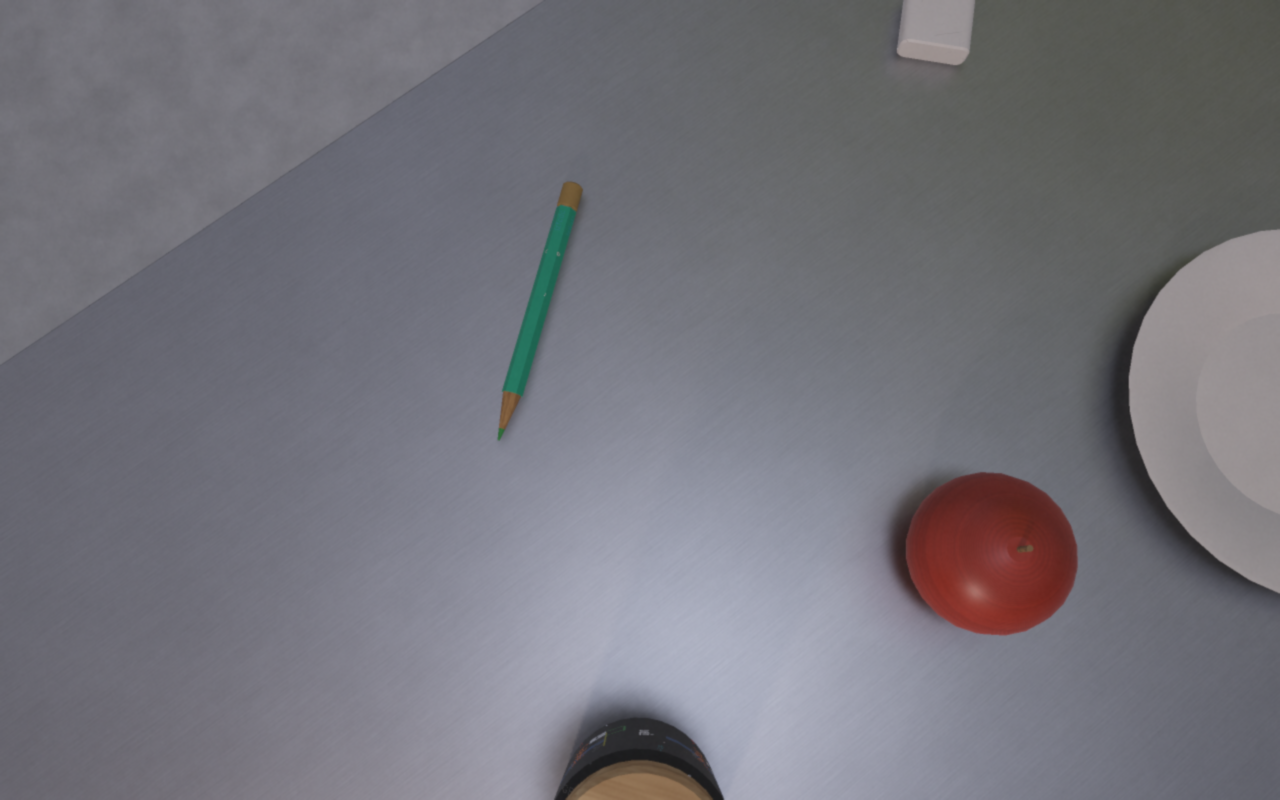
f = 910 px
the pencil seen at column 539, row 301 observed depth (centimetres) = 45
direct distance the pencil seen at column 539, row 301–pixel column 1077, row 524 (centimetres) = 28
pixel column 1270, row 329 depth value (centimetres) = 46
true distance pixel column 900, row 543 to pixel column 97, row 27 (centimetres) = 132
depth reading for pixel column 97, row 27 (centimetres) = 125
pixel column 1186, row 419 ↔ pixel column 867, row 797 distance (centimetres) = 24
